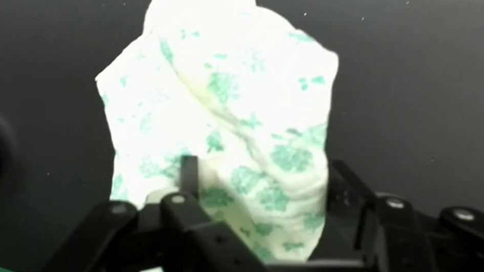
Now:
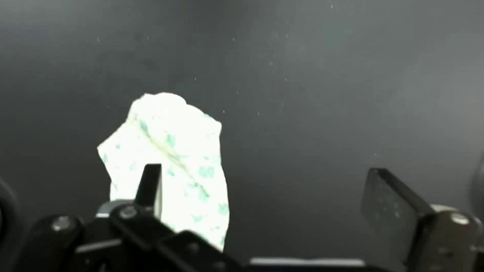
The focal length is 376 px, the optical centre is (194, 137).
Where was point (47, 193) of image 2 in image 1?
[46, 126]
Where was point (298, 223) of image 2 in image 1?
[397, 187]
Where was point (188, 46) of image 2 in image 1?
out of view
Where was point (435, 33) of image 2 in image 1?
out of view
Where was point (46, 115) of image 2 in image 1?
[36, 16]
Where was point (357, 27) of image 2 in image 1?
out of view
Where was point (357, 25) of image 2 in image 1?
out of view
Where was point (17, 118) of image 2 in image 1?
out of view
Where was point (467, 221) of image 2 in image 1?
on the gripper
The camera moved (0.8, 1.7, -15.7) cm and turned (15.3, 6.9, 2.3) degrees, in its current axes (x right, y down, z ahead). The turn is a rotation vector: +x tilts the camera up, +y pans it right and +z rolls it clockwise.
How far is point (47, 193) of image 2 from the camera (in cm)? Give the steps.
Same point in image 1: (46, 126)
Lens distortion: small
Corrected for the turn = (46, 126) rotated by (-15.3, -6.9, -2.3) degrees = (-13, 238)
Parallax in x = -13 - 47 = -60 px
Pixels from centre = -13 - 194 = -207 px
Depth = (focal length × move right - pixels from centre × move ahead) / parallax = (376 × 0.8 - (-207) × (-15.7)) / (-60) = (300.8 - 3249.9) / (-60) = -2949.1 / (-60) = 49.2 cm
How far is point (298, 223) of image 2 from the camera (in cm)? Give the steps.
Same point in image 1: (397, 187)
Lens distortion: small
Corrected for the turn = (397, 187) rotated by (-15.3, -6.9, -2.3) degrees = (357, 282)
Parallax in x = 357 - 298 = 59 px
Pixels from centre = 357 - 194 = 163 px
Depth = (focal length × move right - pixels from centre × move ahead) / parallax = (376 × 0.8 - 163 × (-15.7)) / 59 = (300.8 - (-2559.1)) / 59 = 2859.9 / 59 = 48.5 cm
